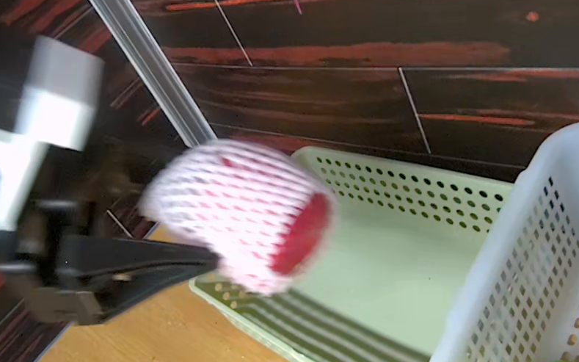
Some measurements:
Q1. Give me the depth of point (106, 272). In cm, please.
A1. 25.0 cm

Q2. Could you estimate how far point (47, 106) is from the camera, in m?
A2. 0.204 m

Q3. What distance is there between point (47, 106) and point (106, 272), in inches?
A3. 3.3 in

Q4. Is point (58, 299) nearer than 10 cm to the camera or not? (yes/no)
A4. no

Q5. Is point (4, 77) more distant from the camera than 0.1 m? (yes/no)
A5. yes

